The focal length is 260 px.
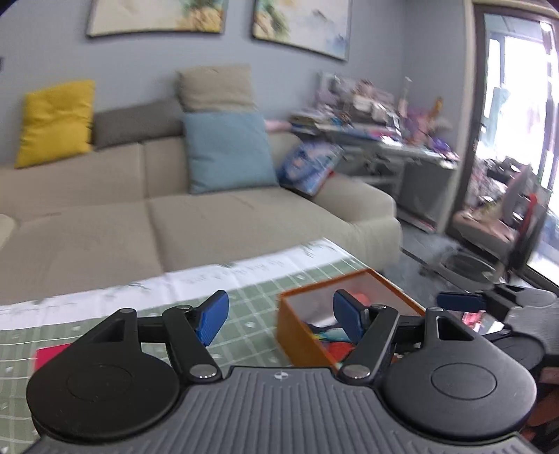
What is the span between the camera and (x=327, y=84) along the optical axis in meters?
1.609

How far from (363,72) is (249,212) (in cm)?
163.3

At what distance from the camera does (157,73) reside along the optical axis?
3.626ft

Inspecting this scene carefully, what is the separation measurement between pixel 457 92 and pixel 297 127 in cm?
144.6

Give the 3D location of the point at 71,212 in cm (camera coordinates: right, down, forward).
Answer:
(-92.3, -9.2, 87.1)

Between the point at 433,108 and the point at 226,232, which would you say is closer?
the point at 226,232

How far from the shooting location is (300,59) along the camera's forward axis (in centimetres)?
147.5

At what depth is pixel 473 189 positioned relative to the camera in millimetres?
1777

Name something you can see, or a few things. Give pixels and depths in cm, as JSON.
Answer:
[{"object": "orange box", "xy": [298, 336], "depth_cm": 38.0}, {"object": "desk clutter", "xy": [367, 115], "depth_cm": 168.6}]

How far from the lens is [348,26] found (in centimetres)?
148.2

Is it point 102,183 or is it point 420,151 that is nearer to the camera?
point 102,183

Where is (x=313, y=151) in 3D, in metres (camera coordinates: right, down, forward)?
(0.169, -0.425, 1.295)

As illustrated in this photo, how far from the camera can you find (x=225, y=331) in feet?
1.571

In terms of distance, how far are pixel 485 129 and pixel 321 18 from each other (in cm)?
157.3

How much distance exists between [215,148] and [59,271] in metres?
0.868

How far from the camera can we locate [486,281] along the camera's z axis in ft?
3.825

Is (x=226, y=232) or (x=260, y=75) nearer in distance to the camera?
(x=226, y=232)

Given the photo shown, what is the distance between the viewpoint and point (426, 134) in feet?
5.953
